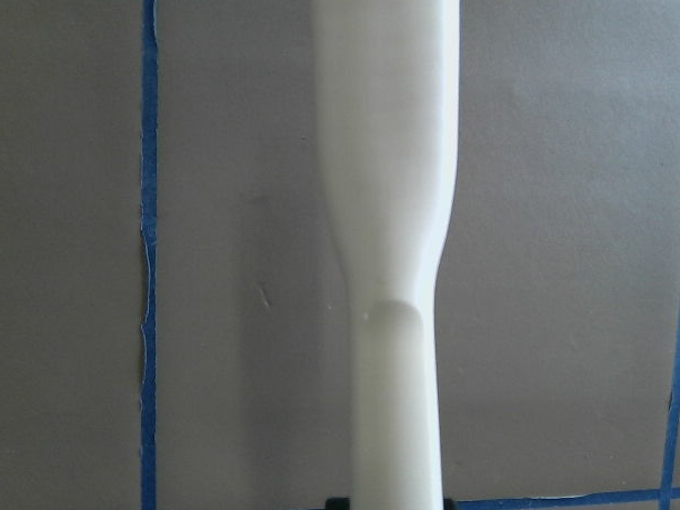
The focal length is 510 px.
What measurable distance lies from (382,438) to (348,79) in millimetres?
98

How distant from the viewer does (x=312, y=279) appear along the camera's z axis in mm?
361

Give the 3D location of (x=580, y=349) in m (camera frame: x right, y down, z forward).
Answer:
(0.185, 0.073, 0.394)

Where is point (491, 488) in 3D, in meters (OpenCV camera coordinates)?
(0.117, 0.180, 0.397)

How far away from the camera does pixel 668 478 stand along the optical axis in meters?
0.42

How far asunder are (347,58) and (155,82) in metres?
0.23

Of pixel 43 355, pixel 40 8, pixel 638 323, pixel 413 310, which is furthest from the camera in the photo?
pixel 638 323

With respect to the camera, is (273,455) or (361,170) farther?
(273,455)

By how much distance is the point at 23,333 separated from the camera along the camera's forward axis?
0.34 meters

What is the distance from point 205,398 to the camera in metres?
0.36

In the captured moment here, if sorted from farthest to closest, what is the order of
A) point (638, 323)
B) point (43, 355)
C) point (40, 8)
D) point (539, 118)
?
1. point (638, 323)
2. point (539, 118)
3. point (43, 355)
4. point (40, 8)

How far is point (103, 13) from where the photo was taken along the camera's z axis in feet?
1.06

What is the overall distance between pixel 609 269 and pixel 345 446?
0.24 metres

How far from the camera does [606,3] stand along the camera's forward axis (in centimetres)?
36.7

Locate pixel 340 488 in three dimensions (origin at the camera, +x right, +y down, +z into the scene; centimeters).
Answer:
(0.0, 17.2, 38.0)

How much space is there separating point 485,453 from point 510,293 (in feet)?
0.41

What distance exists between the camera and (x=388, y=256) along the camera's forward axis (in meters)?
0.14

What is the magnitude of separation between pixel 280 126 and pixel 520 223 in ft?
0.61

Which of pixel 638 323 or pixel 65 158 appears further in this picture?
pixel 638 323

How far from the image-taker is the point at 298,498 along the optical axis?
0.38 meters

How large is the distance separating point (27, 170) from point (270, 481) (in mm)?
268

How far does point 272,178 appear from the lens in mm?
350

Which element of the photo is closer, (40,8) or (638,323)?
(40,8)
